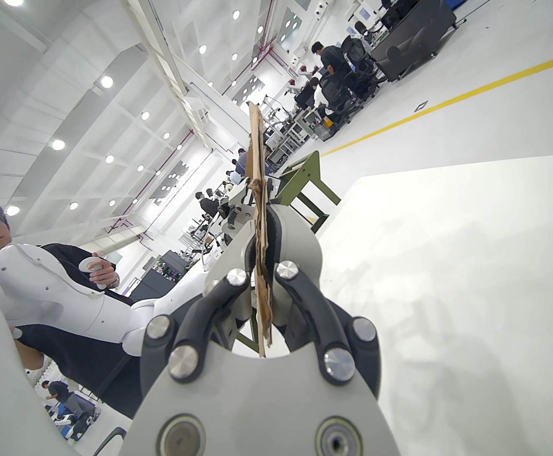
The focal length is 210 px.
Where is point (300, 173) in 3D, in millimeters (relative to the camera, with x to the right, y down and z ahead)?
(84, -196, 740)

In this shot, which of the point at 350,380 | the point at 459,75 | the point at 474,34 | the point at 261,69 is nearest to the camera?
the point at 350,380

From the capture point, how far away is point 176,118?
517.0 centimetres

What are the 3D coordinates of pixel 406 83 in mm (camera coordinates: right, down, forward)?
(1848, -2037, 2752)

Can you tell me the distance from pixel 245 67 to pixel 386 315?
7345 mm

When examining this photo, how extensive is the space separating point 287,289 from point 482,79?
95.59 inches

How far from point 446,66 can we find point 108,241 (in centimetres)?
743.7

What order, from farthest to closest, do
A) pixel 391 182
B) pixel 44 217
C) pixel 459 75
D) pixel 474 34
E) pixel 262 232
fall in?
pixel 44 217
pixel 474 34
pixel 459 75
pixel 391 182
pixel 262 232

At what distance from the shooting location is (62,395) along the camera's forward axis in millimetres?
2578

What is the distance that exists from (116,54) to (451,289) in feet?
13.339

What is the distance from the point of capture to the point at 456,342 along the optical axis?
0.243 metres

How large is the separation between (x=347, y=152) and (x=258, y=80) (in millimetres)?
4695

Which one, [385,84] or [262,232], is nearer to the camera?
[262,232]

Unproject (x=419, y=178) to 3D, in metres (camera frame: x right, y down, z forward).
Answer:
(0.329, -0.115, 0.466)

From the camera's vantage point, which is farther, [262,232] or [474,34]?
[474,34]

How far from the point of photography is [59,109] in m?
2.330

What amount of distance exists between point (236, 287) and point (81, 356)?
0.855 m

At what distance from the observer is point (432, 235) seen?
1.174 feet

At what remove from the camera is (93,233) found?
16.370 feet

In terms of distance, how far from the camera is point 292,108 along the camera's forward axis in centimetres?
568.8

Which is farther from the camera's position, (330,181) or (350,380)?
(330,181)

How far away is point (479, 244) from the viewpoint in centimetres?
28.4

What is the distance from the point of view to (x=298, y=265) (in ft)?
0.321
